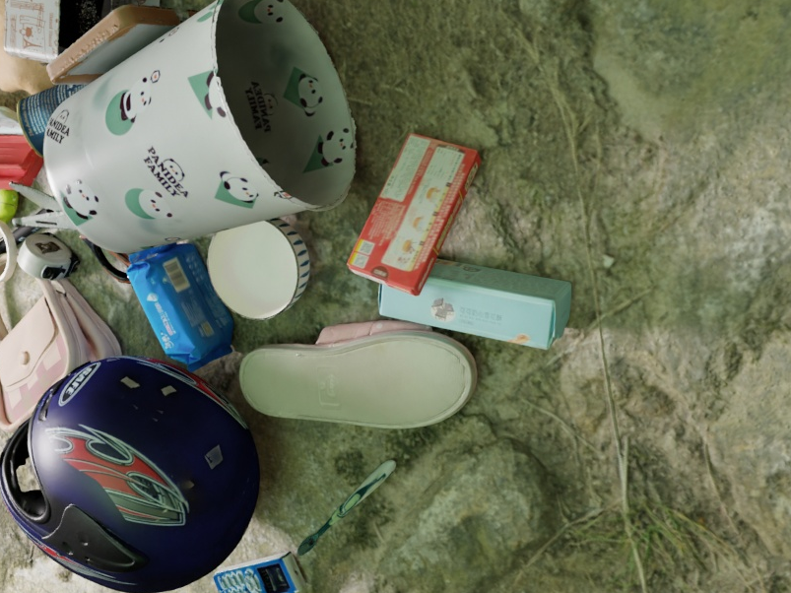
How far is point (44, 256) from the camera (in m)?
1.152
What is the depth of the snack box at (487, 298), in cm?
88.7
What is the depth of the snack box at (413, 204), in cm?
88.2
